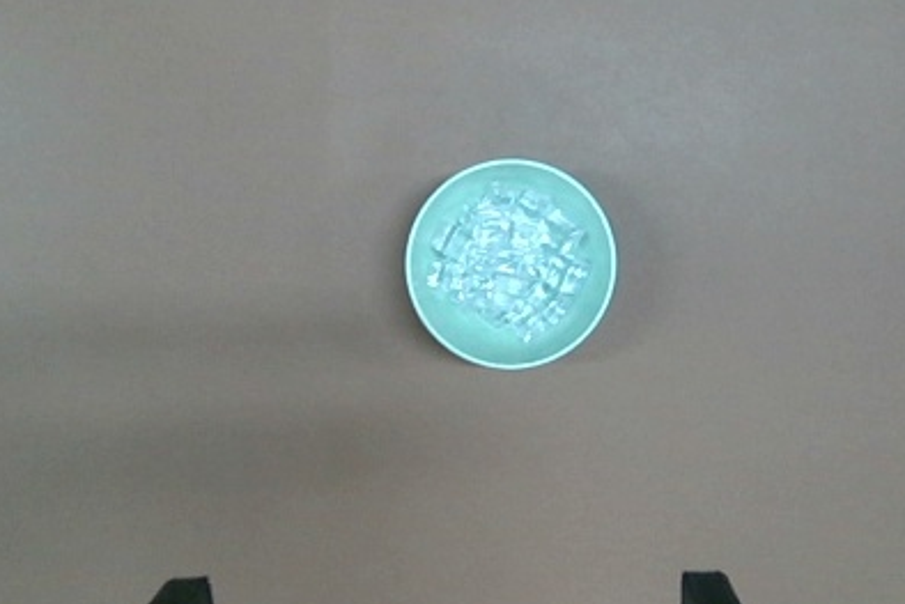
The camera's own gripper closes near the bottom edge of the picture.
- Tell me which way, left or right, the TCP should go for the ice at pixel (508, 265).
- Right
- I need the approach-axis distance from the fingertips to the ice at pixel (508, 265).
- 44 cm
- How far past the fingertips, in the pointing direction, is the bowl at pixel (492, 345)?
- 43 cm
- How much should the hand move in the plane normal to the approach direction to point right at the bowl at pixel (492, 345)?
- Right 1 cm, then down 4 cm
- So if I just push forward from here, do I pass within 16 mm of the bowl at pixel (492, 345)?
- No
